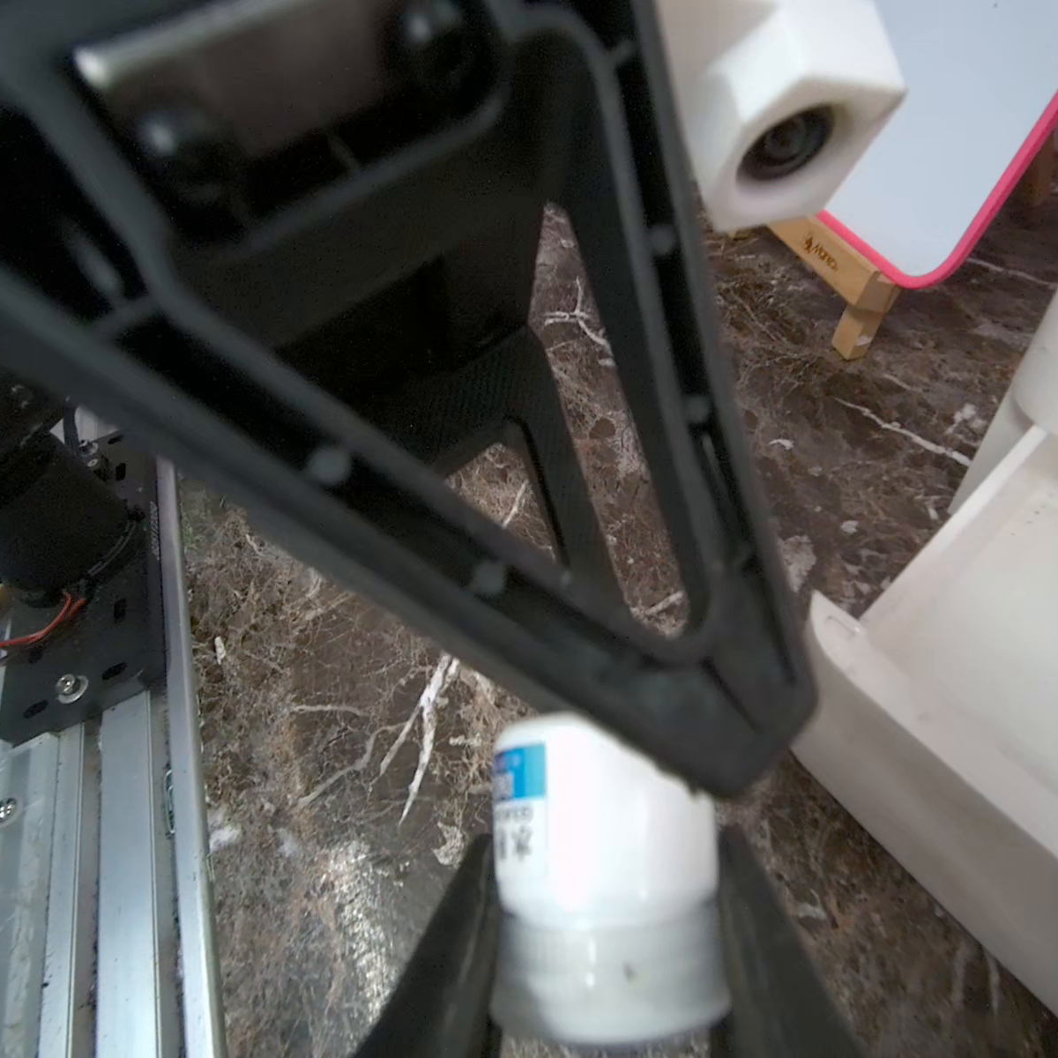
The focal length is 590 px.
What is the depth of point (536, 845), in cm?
8.0
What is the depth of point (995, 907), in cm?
17.4
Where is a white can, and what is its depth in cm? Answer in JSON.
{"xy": [609, 975], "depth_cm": 7.3}
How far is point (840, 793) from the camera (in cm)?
21.8
